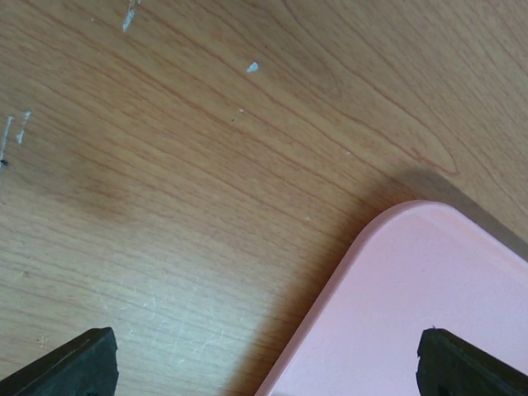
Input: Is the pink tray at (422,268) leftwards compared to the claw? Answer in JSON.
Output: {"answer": false}
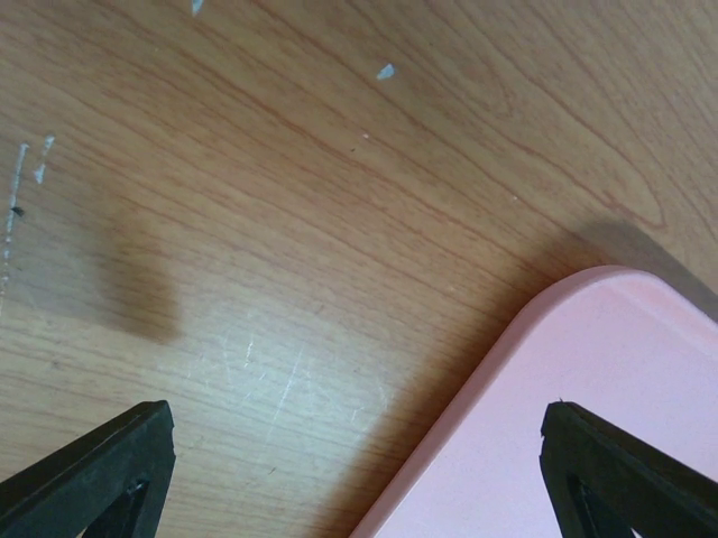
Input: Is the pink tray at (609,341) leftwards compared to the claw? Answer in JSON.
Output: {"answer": false}
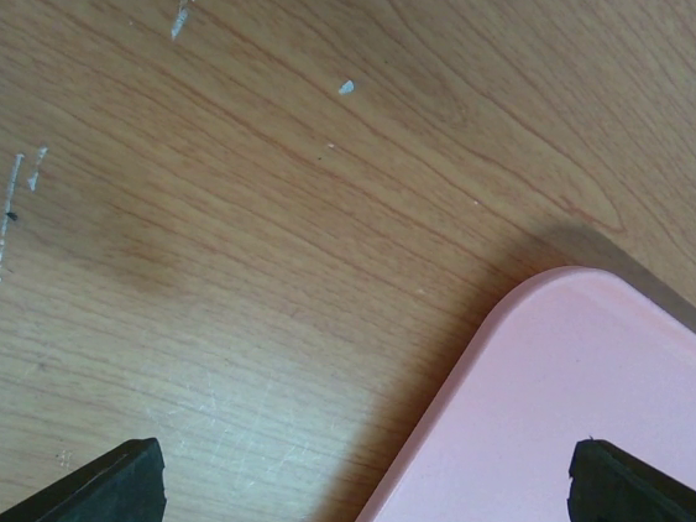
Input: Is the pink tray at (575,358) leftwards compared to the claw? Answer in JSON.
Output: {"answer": false}
